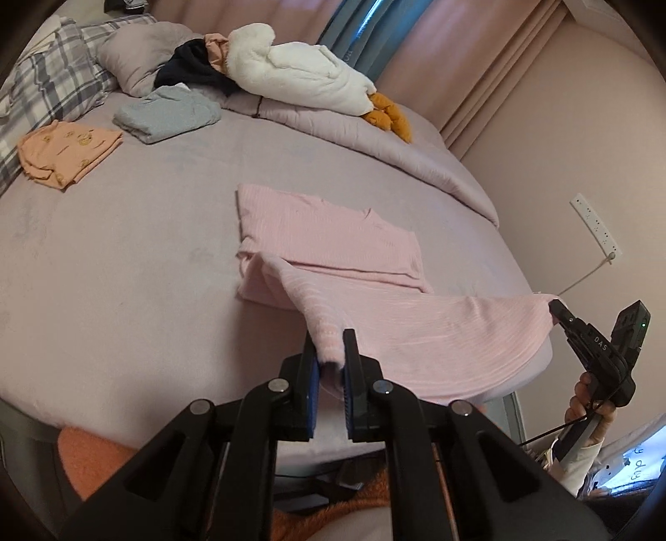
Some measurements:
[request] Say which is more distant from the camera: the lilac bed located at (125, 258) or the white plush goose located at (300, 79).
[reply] That's the white plush goose.
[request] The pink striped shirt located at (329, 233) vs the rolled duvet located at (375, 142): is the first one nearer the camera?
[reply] yes
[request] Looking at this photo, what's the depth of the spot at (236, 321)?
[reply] It's roughly 27.4 cm from the lens.
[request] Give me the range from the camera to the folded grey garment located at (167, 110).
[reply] I'd say 40.4 cm.
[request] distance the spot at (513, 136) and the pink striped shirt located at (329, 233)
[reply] Looks like 167.3 cm.
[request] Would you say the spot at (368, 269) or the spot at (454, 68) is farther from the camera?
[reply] The spot at (454, 68) is deeper.
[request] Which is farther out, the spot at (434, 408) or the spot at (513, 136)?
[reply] Looks like the spot at (513, 136).
